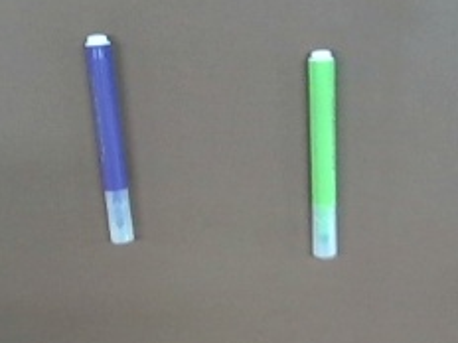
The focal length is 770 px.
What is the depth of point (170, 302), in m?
0.53
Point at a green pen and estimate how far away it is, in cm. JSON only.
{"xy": [320, 69], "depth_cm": 47.3}
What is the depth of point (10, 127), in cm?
49.4
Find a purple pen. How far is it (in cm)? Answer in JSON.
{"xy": [101, 60], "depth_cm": 47.7}
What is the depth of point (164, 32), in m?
0.47
